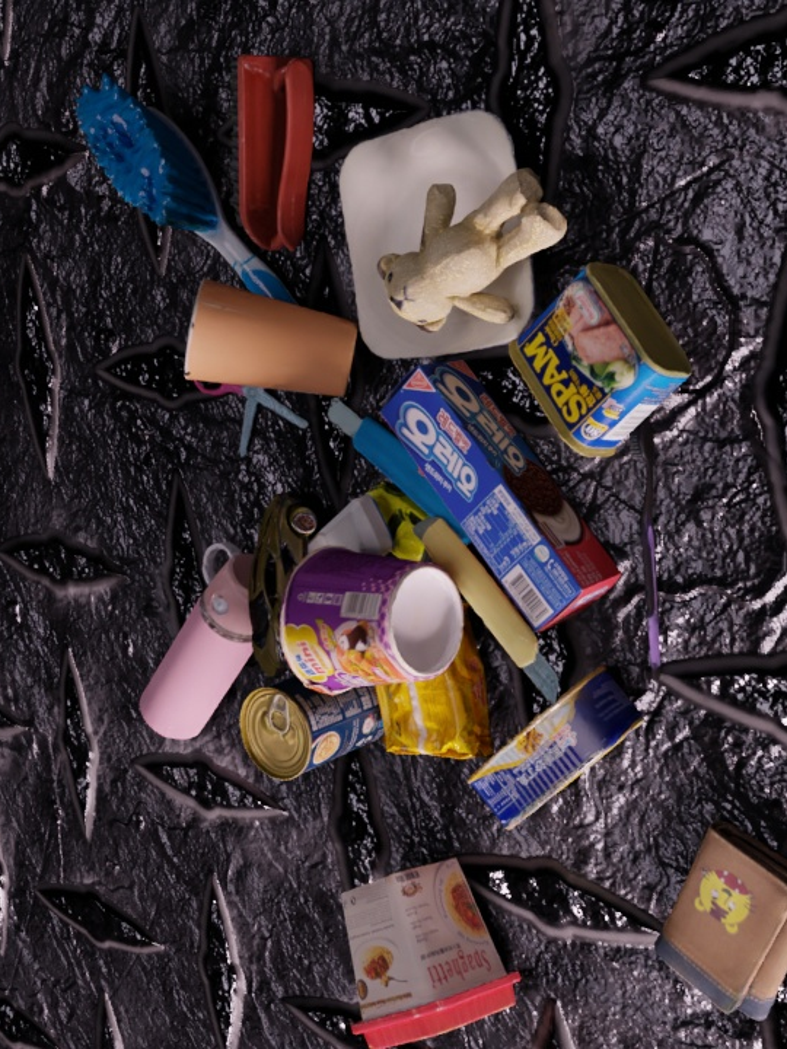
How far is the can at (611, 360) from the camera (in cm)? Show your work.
Edge pixels: (653, 304), (545, 415)
Actual span across the view ≈ 10.2 cm
Apparent span = sqrt((653 - 545)^2 + (415 - 304)^2) = 155 px
Focal length ≈ 1340 px
Distance from the camera = focal length * actual span / apparent span = 1340 * 10.2 / 155 = 88.2 cm
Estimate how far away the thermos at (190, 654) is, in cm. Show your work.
Edge pixels: (250, 555), (168, 738)
Actual span across the view ≈ 18.0 cm
Apparent span = sqrt((250 - 168)^2 + (738 - 555)^2) = 201 px
Distance from the camera = focal length * actual span / apparent span = 1340 * 18.0 / 201 = 120.0 cm
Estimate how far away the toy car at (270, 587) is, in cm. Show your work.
Edge pixels: (298, 499), (256, 662)
Actual span across the view ≈ 13.8 cm
Apparent span = sqrt((298 - 256)^2 + (662 - 499)^2) = 168 px
Distance from the camera = focal length * actual span / apparent span = 1340 * 13.8 / 168 = 110.1 cm
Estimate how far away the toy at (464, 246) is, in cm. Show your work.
Edge pixels: (533, 173), (396, 313)
Actual span across the view ≈ 13.1 cm
Apparent span = sqrt((533 - 396)^2 + (313 - 173)^2) = 196 px
Distance from the camera = focal length * actual span / apparent span = 1340 * 13.1 / 196 = 89.6 cm
